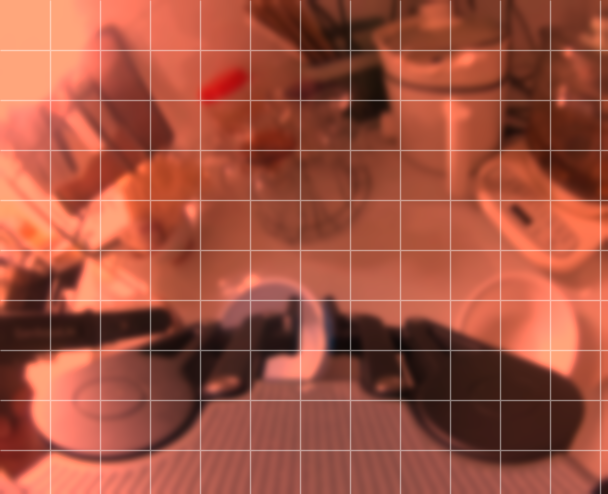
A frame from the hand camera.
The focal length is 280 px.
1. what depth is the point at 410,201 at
342 mm
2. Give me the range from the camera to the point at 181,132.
522 mm
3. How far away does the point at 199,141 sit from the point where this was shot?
549 mm
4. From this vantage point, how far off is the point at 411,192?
350 mm
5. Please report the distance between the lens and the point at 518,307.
205 mm
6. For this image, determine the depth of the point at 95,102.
333 mm
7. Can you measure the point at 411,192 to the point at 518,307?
201 mm
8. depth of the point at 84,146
373 mm
